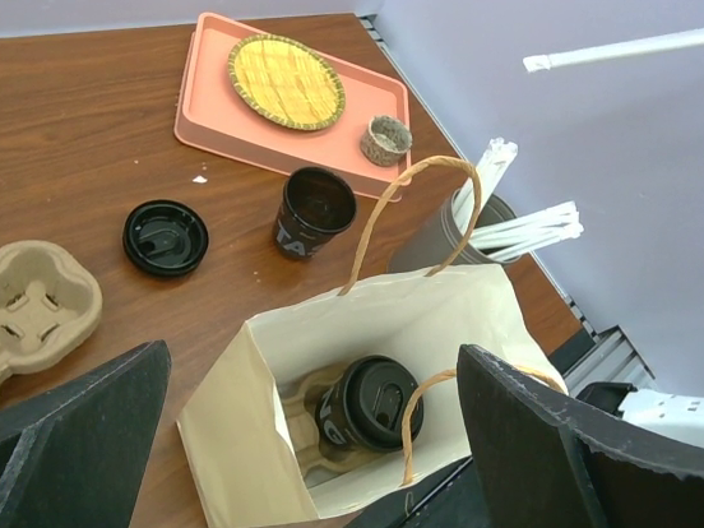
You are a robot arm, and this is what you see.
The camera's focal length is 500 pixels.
### Estimate the offset from the camera to the black lid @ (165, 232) in millimetres, expressed along x right, y down, z forward.
(-195, -44, 559)

### Compute the position of the black coffee cup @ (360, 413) relative to the camera in millimetres. Axis convention: x right, y down, z forward.
(19, 124, 434)

